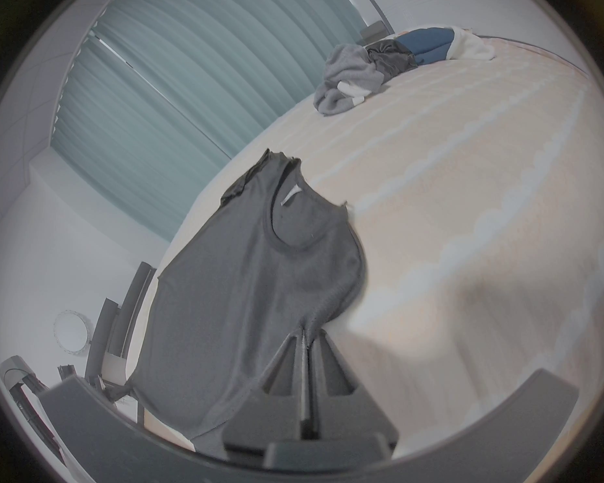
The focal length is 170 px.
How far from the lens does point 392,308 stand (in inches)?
3.21

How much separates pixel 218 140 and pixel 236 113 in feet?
0.999

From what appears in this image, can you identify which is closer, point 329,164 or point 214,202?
point 329,164

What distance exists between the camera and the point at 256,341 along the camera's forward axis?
4.70 inches

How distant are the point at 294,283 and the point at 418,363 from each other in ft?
0.310

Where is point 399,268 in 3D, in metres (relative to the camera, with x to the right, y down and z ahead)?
(0.058, 0.016, 0.091)

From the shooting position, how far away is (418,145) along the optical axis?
12.8cm

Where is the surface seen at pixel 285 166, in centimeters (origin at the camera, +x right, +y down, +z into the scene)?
(-2.6, -11.9, 25.4)

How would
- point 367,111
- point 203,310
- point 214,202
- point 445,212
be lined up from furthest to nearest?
point 214,202 > point 367,111 > point 203,310 > point 445,212

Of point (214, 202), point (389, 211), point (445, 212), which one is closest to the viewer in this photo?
point (445, 212)

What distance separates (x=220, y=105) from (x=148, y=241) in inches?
79.83

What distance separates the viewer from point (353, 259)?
0.358ft

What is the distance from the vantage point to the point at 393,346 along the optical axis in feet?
0.232

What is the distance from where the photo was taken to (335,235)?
4.85 inches

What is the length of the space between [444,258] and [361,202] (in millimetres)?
79

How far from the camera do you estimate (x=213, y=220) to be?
1.268ft

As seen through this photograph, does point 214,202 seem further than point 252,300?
Yes

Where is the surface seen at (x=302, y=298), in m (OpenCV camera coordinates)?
(0.000, 0.040, 0.113)

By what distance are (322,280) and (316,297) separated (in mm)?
12

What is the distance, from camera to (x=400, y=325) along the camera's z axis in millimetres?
74

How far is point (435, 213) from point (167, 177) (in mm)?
2199

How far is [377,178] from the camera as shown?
14.0 cm

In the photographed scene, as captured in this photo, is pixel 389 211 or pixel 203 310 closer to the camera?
pixel 389 211
